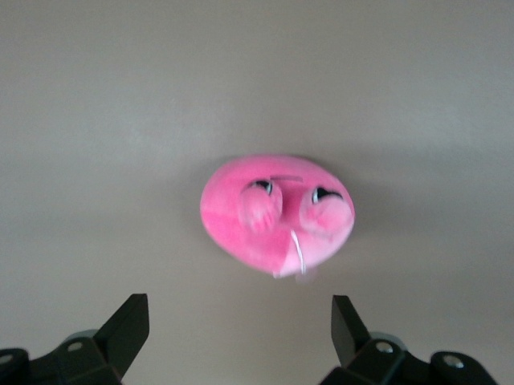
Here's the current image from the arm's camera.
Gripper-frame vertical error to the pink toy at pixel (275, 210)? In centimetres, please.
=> Move the gripper 3.8cm up.
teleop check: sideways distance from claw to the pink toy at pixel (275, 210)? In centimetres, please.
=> Probably 2.5cm to the right.
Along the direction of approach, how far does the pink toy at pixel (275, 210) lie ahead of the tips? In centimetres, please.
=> 12.3cm or so.
